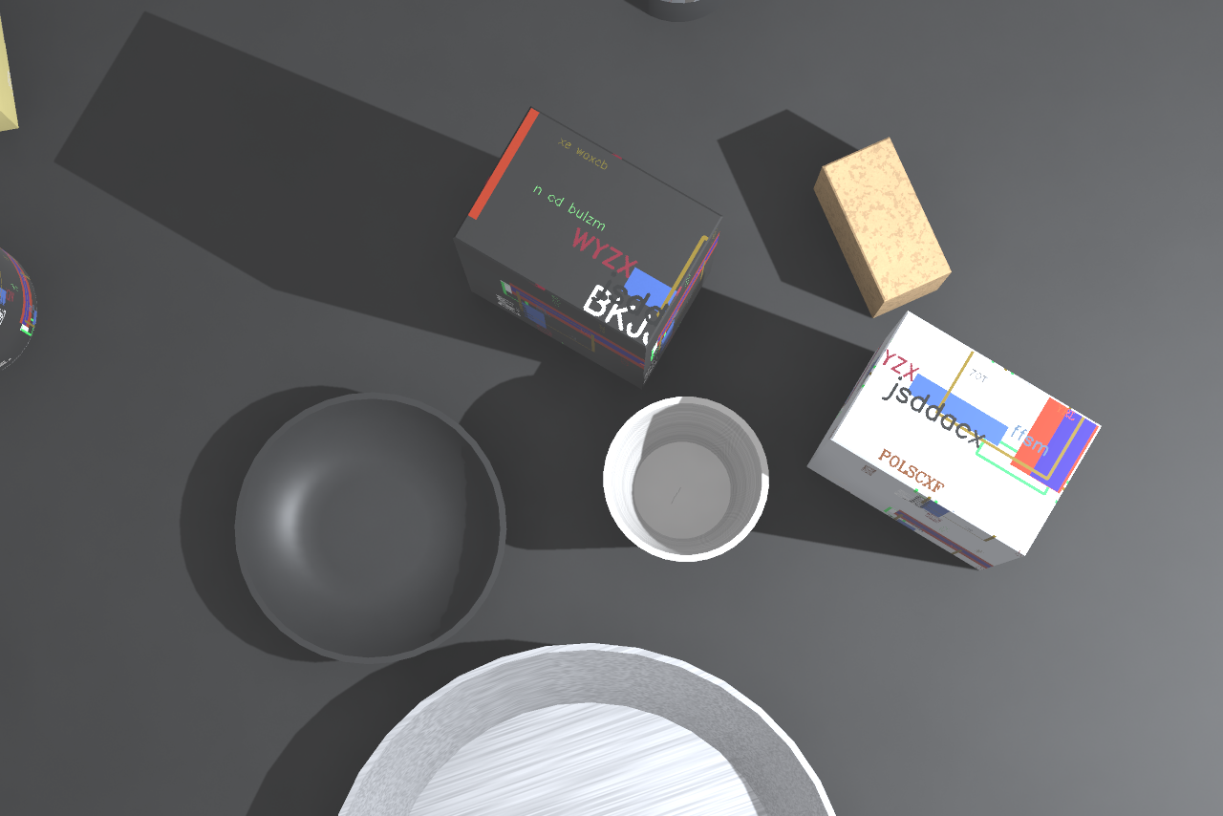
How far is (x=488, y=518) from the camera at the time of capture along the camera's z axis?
1.38 meters

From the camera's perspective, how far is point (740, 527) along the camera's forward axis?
4.367ft

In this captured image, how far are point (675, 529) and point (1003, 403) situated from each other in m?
0.21

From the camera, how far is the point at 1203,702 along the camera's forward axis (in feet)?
4.57

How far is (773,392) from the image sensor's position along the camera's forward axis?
1.41 metres

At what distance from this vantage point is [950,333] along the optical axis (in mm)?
1411

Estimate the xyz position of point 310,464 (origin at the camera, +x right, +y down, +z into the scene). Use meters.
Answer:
(-0.141, 0.027, 1.396)

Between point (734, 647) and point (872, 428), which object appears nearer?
point (872, 428)

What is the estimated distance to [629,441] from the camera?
52.98 inches

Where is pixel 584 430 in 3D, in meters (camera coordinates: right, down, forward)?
(-0.013, 0.011, 1.406)

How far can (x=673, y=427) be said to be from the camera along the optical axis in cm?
137.2

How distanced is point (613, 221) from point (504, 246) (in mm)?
47

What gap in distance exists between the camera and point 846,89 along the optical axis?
1422 millimetres

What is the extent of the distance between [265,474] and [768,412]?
0.779ft

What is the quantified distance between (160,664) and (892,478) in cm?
36.9

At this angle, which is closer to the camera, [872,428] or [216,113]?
[872,428]

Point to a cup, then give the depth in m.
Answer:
(686,479), 1.400 m
